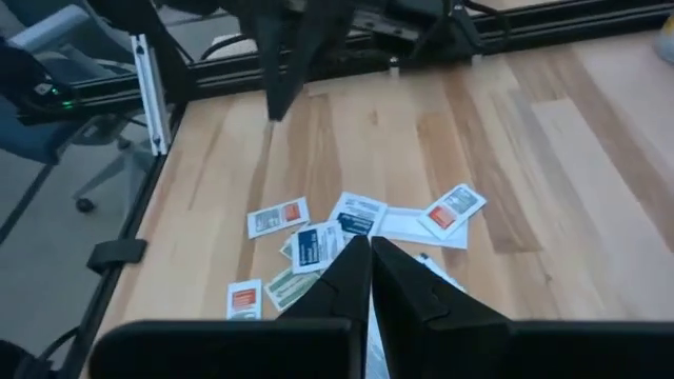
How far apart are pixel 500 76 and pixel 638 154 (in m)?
0.171

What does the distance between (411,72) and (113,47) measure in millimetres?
1126

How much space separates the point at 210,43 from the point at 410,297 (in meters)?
0.642

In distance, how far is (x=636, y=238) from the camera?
0.280 m

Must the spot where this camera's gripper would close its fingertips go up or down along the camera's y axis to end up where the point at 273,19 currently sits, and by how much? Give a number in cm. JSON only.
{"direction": "up", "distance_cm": 12.0}

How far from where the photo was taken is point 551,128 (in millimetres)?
363

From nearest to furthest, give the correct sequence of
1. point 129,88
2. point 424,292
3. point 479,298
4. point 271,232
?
point 424,292, point 479,298, point 271,232, point 129,88

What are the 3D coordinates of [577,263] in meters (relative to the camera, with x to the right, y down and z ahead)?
(0.195, 0.060, 0.276)

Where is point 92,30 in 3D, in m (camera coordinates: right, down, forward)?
(-0.734, -0.479, 1.010)

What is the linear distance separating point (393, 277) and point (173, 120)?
489 mm

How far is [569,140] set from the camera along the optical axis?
35.1 centimetres

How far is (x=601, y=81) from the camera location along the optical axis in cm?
39.2

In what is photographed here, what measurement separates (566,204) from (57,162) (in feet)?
4.464

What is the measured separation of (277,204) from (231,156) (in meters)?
0.106

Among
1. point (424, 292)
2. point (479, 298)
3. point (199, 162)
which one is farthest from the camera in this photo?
point (199, 162)

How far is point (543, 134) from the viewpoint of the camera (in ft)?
1.185

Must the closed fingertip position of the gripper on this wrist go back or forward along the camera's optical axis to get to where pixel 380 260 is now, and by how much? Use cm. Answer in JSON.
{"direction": "back", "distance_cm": 2.2}

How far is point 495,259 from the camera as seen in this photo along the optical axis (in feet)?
0.950

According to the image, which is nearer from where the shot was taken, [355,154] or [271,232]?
[271,232]

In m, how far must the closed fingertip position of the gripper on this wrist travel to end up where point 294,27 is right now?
0.180

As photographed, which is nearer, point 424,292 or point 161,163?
point 424,292

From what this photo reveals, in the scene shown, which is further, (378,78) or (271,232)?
(378,78)

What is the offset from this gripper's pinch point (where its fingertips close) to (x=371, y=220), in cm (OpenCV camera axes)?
(2.2, 1.1, 22.3)

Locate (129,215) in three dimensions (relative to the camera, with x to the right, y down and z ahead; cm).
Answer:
(-24.1, 2.9, 39.1)

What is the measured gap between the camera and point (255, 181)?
390mm

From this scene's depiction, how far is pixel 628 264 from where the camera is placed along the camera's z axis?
0.269 metres

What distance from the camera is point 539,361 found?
0.118 feet
